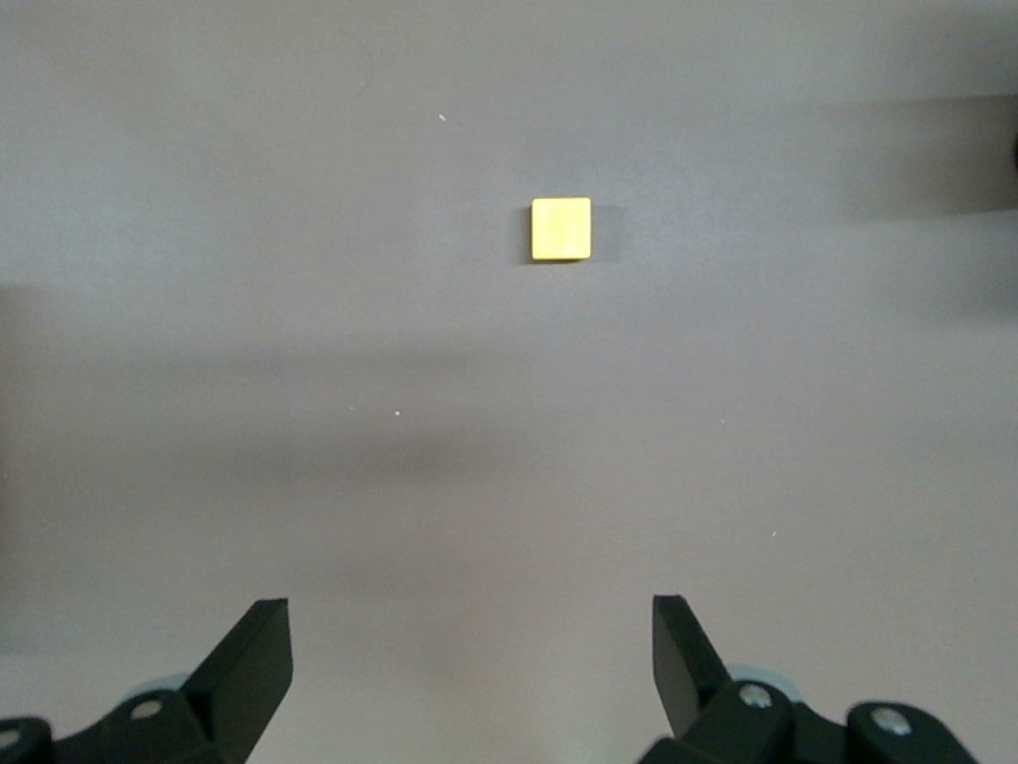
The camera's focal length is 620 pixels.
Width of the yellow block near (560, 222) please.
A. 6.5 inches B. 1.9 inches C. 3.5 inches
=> B.
